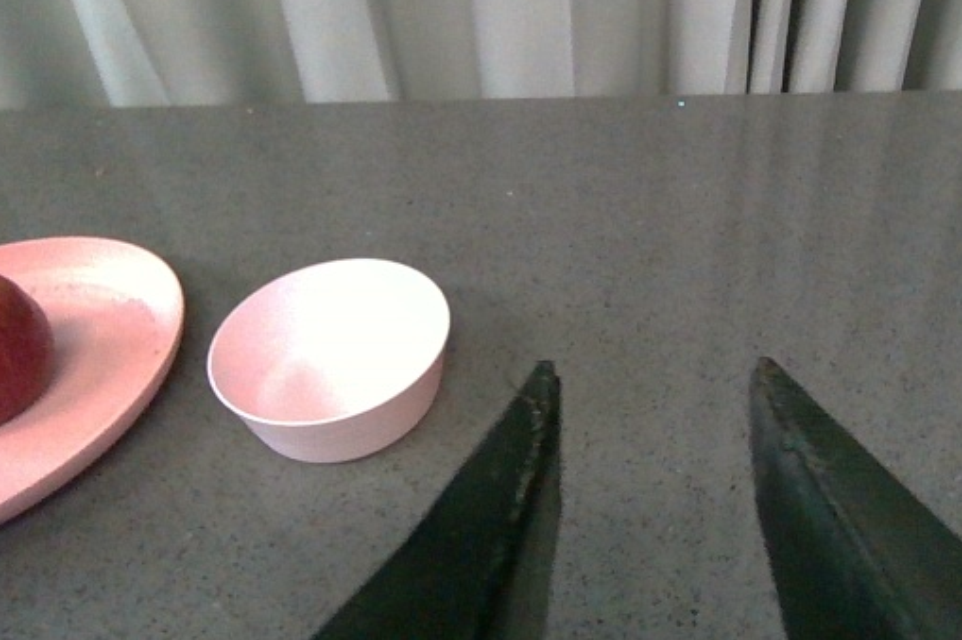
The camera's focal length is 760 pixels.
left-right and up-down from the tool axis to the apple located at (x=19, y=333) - left: 302 mm / down: 175 mm
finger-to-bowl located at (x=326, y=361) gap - 362 mm
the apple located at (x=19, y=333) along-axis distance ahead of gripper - 221 mm
